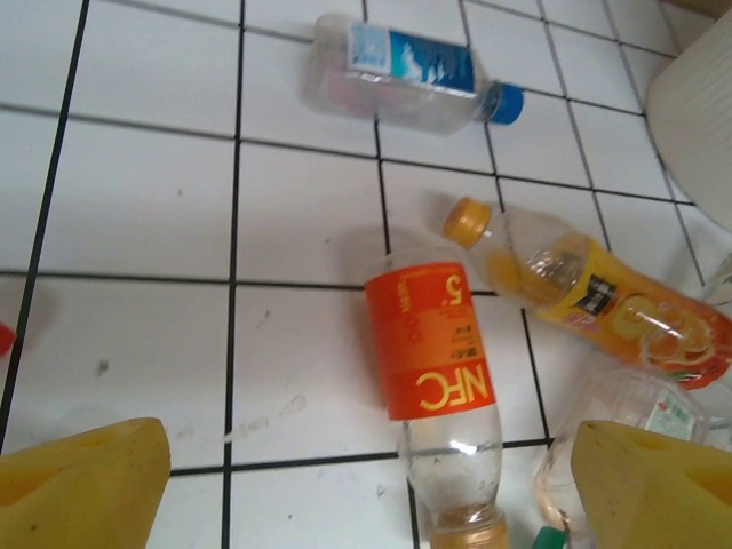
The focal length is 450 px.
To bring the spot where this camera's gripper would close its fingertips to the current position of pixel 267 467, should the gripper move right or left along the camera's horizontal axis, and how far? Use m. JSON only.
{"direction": "left", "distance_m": 0.052}

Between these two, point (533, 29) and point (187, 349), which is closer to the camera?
point (187, 349)

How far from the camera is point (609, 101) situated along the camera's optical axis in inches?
17.62

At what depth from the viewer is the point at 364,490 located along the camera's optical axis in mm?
244

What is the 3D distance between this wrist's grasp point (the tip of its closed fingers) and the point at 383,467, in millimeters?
174

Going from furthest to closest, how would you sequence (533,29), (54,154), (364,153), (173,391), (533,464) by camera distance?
(533,29), (364,153), (533,464), (54,154), (173,391)

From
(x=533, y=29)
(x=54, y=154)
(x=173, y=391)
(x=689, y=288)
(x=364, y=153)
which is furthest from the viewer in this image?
(x=533, y=29)

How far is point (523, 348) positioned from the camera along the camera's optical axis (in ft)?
1.018

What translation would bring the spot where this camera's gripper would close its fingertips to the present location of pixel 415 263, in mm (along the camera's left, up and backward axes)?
(-26, 41, -148)

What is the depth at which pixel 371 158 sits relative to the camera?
1.071ft

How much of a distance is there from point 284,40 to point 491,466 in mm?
320

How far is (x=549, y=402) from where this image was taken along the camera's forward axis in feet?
0.989

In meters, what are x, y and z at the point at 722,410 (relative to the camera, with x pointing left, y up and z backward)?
(-0.250, -0.093, -0.313)

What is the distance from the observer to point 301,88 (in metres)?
0.328

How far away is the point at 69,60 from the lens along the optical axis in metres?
0.278

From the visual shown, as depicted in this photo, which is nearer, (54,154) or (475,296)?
(54,154)

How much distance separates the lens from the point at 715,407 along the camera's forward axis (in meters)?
0.315

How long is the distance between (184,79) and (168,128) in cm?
4.2

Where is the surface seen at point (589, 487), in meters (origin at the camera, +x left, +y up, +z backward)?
(-0.044, -0.041, -0.088)

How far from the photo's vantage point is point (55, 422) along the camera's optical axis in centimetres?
21.1

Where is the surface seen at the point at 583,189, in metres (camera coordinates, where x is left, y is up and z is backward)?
(-0.190, 0.076, -0.389)

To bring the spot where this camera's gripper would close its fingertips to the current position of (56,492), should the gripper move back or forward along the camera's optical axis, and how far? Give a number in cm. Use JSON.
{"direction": "back", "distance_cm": 3.0}

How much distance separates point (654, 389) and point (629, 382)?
0.015 meters

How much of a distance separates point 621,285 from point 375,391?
0.542 ft

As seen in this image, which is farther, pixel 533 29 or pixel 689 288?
pixel 533 29

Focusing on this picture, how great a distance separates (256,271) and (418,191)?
0.133m

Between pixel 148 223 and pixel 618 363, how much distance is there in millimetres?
324
